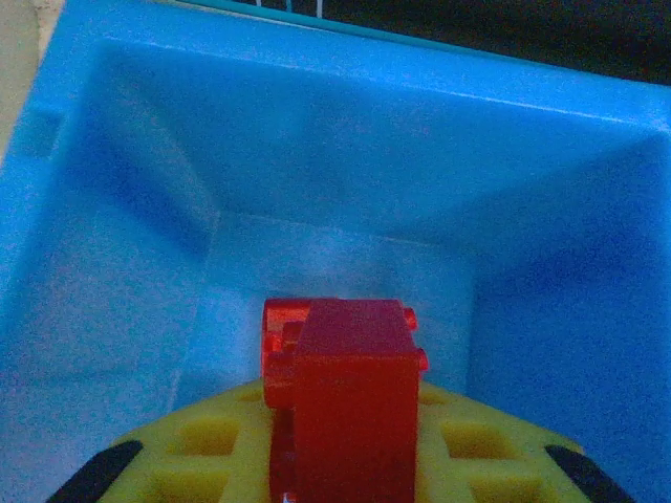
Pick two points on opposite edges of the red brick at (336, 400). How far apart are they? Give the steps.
Real size ≈ 2.5 cm
Endpoints: (265, 400), (417, 400)
Size in the image = 417 - 265 = 152 px
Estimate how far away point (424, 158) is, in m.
0.12
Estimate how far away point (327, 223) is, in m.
0.18
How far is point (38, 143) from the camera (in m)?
0.09
